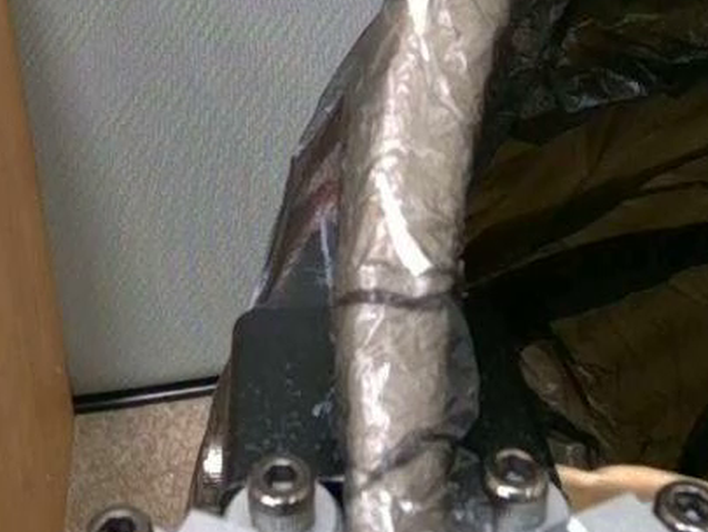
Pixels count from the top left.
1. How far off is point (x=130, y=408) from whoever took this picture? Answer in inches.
28.3
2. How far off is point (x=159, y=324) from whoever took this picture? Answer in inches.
27.7
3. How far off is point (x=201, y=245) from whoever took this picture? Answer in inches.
26.9
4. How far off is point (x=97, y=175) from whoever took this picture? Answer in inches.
24.8
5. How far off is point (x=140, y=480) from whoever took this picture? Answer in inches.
26.2
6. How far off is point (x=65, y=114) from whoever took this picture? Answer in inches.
23.5
